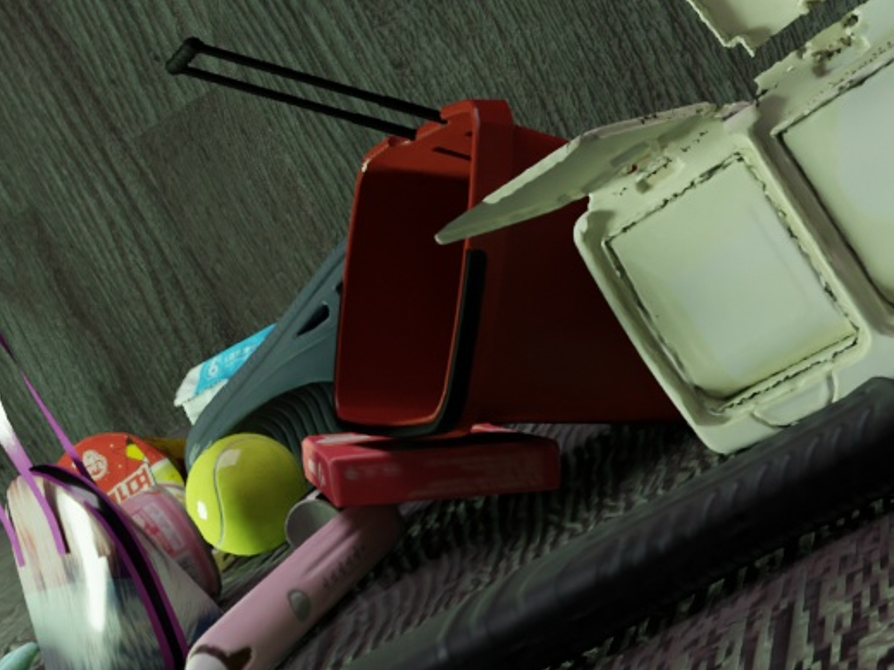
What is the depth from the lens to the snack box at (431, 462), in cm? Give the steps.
Edges: (304, 472), (561, 464)
True size across the view ≈ 10.7 cm
Size in the image = √((561 − 304)² + (472 − 464)²) = 257 px
Focal length ≈ 1580 px
Depth = focal length × true size ÷ size in the image = 1580 × 10.7 ÷ 257 = 65.8 cm
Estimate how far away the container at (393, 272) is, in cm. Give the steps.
Edges: (209, 408), (676, 408)
True size across the view ≈ 17.4 cm
Size in the image = 676 − 209 = 467 px
Depth = focal length × true size ÷ size in the image = 1580 × 17.4 ÷ 467 = 58.9 cm
